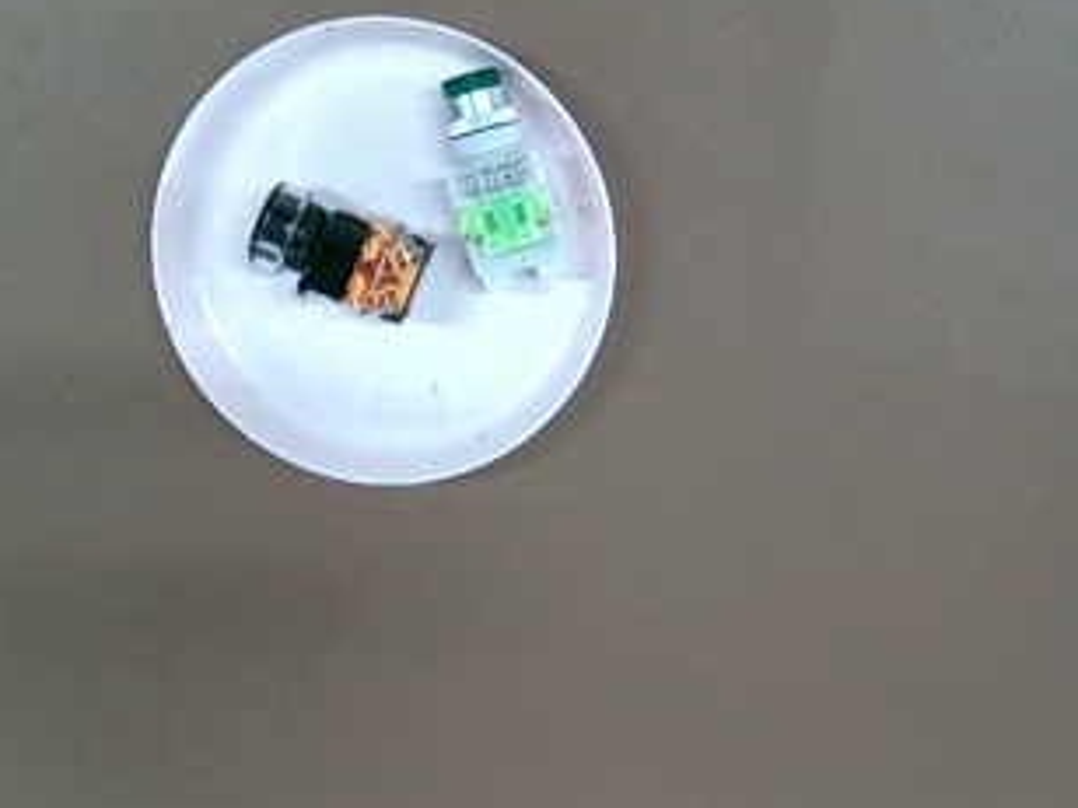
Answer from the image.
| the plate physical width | 186 mm |
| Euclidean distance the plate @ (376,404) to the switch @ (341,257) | 69 mm |
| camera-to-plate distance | 564 mm |
